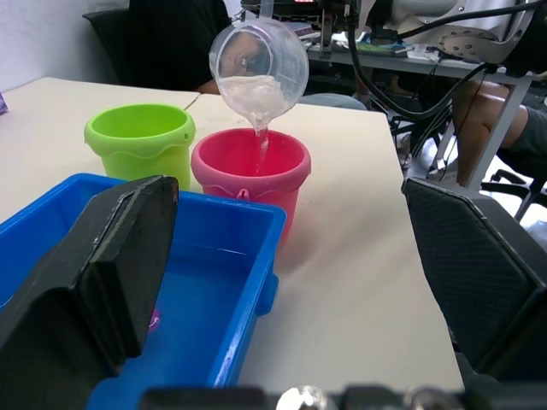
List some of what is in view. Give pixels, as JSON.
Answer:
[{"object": "pink bucket", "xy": [249, 171]}, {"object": "cup", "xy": [258, 67]}]

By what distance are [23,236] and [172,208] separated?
0.221 metres

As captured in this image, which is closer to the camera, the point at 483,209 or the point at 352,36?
the point at 483,209

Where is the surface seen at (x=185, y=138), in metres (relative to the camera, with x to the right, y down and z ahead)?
(-0.090, -0.066, 0.340)

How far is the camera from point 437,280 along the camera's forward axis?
0.266 feet

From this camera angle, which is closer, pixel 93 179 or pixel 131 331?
pixel 131 331

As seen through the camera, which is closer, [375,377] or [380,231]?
[375,377]

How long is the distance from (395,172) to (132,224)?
0.451 metres

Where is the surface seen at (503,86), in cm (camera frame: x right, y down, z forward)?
(76.0, -38.7, 109.6)

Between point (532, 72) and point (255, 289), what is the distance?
32.8 cm

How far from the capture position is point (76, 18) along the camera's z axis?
821mm

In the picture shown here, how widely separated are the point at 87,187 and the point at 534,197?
1640 mm

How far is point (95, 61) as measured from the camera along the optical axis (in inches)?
34.32

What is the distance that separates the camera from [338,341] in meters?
0.251

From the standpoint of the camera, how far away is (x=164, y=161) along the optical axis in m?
0.336

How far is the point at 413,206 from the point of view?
9.5 centimetres

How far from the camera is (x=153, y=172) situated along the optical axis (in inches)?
13.26

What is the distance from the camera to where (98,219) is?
6.4 cm
